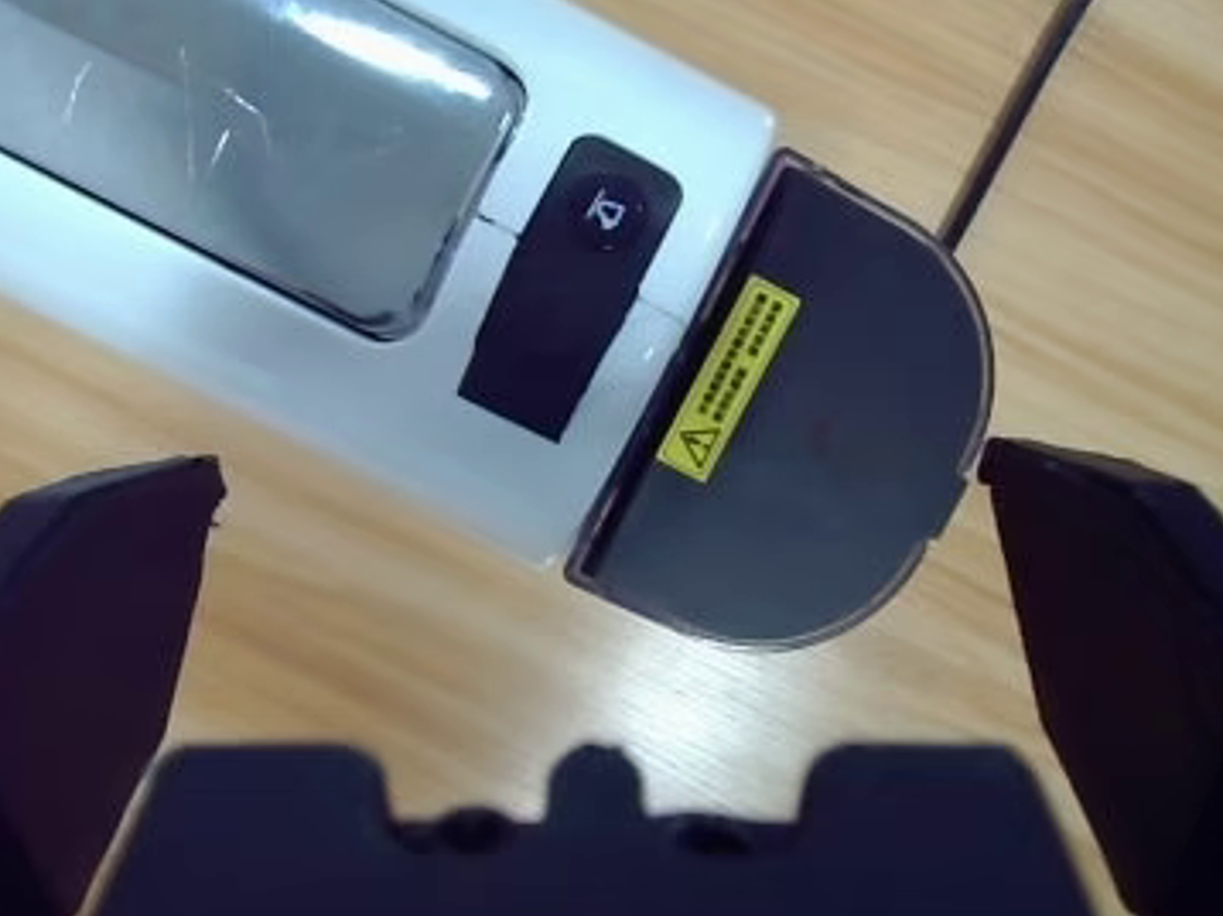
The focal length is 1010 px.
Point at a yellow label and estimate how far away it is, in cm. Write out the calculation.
Location: (729, 374)
Edges: (681, 470), (776, 285)
Apparent size = √((776 − 681)² + (470 − 285)²) = 208 px
True size ≈ 4.5 cm
Depth = focal length × true size ÷ apparent size = 1010 × 4.5 ÷ 208 = 21.9 cm
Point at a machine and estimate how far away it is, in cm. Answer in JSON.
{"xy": [155, 165], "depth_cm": 16.6}
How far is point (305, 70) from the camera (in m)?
0.16
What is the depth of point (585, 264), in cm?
16.7
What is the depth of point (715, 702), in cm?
39.6
